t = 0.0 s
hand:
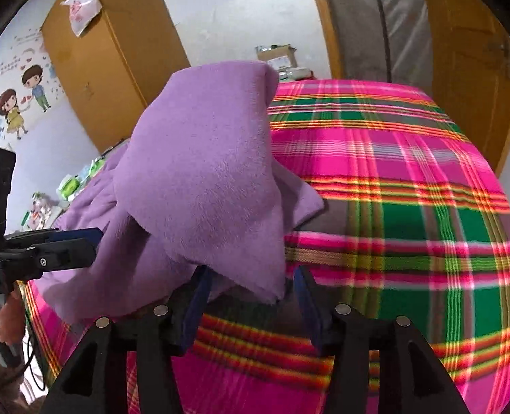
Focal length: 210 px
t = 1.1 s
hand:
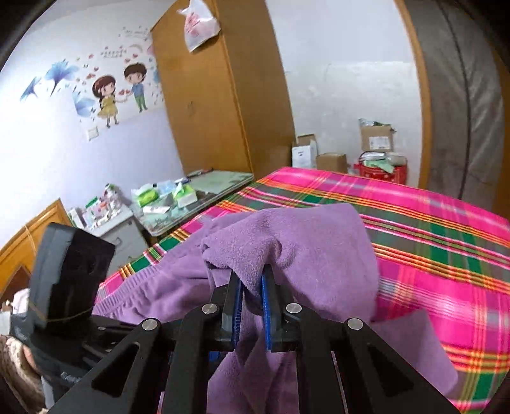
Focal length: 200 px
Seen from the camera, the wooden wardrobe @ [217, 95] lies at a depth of 0.97 m.
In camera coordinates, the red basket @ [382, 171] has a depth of 0.87 m.
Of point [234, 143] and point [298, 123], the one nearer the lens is point [234, 143].
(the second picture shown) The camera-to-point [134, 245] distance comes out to 1.00 m.
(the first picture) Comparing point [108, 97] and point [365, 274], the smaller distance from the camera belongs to point [365, 274].
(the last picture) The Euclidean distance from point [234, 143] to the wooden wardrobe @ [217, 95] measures 0.32 m.
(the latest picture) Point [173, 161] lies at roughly 1.57 m from the camera.
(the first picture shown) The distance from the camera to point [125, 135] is 1.14 m.
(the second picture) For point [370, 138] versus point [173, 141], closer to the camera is point [370, 138].
